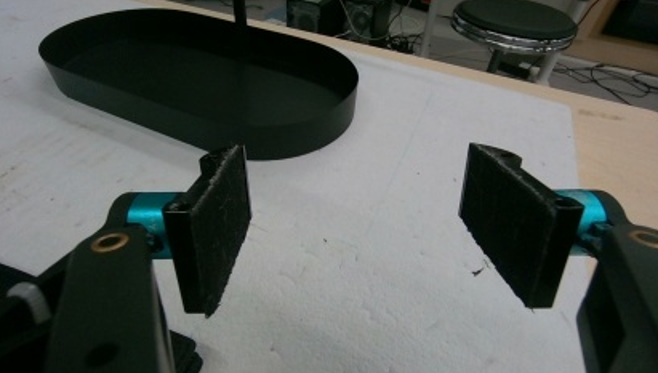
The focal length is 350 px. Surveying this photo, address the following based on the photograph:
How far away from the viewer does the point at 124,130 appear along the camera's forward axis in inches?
10.49

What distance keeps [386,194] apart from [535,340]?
0.11 m

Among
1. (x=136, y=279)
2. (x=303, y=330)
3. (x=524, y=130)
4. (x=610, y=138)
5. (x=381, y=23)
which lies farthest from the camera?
(x=381, y=23)

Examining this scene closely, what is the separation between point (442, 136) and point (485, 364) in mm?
176

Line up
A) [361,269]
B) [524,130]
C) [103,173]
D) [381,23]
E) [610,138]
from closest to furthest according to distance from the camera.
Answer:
[361,269], [103,173], [524,130], [610,138], [381,23]

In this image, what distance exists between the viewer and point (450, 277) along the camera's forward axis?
18.7cm

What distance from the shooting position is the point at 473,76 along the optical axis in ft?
1.29

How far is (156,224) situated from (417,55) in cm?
187.8

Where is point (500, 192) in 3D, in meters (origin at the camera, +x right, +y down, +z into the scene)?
(0.046, 0.002, 0.092)

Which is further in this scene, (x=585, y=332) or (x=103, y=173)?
(x=103, y=173)

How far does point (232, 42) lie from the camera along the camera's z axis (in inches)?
14.41

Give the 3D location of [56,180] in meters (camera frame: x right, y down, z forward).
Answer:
(-0.177, -0.004, 0.224)

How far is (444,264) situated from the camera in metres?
0.19

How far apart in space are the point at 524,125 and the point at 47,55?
1.385 feet

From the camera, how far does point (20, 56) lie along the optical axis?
13.68 inches

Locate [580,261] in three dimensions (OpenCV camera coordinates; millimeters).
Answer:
(145, 43, 199)

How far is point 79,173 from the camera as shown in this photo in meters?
0.23

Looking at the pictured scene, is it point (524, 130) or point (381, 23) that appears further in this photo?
point (381, 23)

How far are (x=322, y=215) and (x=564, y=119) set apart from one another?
252mm

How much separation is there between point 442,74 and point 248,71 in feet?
0.66

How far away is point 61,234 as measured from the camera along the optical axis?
0.636 feet

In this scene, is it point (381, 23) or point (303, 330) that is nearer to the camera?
point (303, 330)

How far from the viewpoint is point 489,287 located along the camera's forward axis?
184mm
